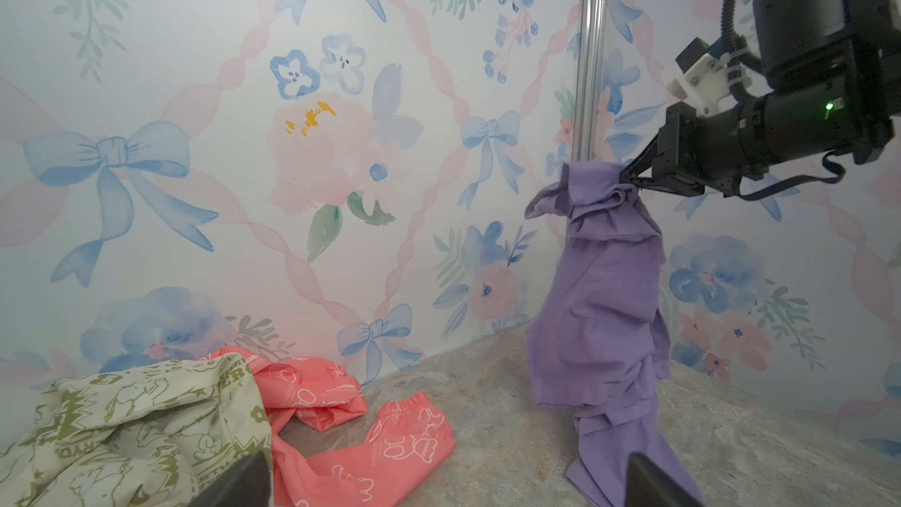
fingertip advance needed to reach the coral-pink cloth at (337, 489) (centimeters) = 18.0
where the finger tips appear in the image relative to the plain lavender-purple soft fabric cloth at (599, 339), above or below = below
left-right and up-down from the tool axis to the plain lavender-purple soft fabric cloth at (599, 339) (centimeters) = 18.6 to the right, 17.9 down
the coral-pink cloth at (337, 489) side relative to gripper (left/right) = left
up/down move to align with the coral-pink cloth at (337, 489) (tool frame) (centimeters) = 27.7 down
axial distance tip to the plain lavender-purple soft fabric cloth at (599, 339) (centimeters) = 28.1
